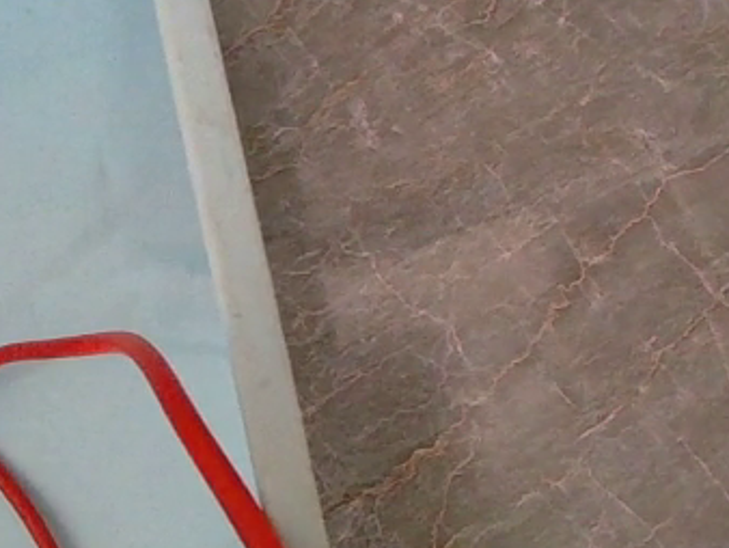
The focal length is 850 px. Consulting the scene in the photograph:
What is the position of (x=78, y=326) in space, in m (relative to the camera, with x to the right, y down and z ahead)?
(-0.056, 0.010, 0.165)

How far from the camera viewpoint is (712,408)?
166 millimetres

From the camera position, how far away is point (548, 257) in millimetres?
170

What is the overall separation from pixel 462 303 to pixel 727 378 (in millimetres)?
55

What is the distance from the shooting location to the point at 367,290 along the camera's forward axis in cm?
16.9

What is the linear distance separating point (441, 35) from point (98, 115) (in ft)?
0.236

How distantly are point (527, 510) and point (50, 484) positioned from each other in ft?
0.305

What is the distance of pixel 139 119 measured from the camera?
0.169m

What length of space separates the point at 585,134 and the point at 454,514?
81 mm

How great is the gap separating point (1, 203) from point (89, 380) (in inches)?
1.57

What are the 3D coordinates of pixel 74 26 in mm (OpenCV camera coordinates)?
(-59, -50, 172)

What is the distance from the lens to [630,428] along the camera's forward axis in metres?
0.166

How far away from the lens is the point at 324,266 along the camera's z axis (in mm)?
170

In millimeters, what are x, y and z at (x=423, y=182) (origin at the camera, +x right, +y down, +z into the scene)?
(12, -19, 172)

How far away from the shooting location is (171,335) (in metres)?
0.165

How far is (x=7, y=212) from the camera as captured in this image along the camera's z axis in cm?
16.8

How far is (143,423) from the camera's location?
0.536ft
